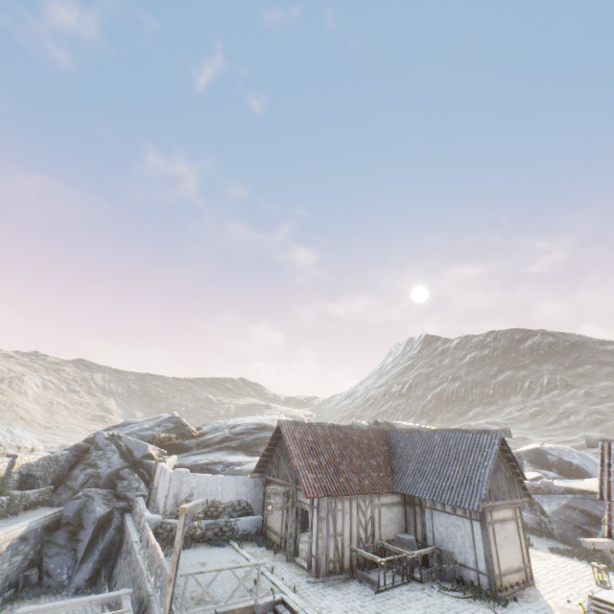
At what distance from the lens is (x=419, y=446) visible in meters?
17.0

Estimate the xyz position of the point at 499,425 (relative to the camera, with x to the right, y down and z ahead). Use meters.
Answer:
(41.63, 25.64, 66.44)

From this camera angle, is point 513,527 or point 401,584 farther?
point 513,527

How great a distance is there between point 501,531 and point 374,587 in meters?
5.92

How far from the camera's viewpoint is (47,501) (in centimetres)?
2088

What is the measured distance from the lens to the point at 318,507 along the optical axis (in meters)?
13.5

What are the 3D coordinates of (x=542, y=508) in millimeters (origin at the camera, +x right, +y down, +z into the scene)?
(16147, 13845, 21047)

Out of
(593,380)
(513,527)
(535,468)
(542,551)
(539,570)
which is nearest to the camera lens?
(513,527)

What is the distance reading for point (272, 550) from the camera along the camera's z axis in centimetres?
1513

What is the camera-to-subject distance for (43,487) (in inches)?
857

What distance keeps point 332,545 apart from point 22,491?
20.7 m

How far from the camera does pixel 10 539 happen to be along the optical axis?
15.6 metres

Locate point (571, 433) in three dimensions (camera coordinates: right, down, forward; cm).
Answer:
(4719, 2252, 5481)

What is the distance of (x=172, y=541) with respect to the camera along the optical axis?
15273 millimetres

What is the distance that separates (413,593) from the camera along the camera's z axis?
11789mm

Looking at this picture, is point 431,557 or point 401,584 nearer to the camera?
point 401,584

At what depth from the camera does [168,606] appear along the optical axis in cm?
922

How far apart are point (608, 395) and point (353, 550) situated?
281 feet

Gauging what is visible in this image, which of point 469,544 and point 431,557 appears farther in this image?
point 431,557

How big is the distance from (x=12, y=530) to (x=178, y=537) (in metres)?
13.1

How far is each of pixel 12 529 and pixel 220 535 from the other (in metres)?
10.6

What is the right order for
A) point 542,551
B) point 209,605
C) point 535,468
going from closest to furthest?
point 209,605 < point 542,551 < point 535,468

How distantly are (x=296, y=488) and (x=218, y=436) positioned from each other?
62.6 feet
